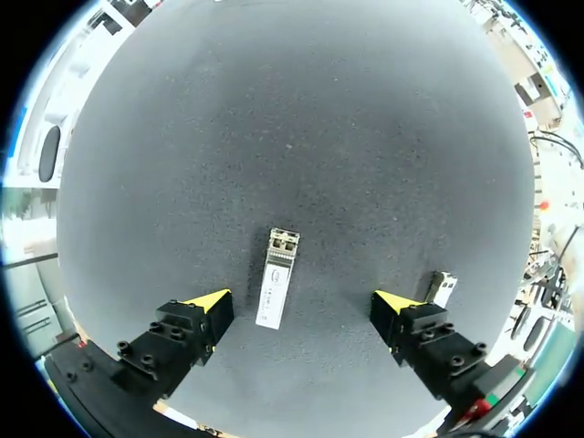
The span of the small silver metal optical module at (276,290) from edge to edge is 0.013 m.
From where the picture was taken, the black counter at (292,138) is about 0.099 m away.
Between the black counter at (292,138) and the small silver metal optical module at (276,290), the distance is 0.081 m.
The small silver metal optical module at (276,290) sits 0.092 m from the camera.
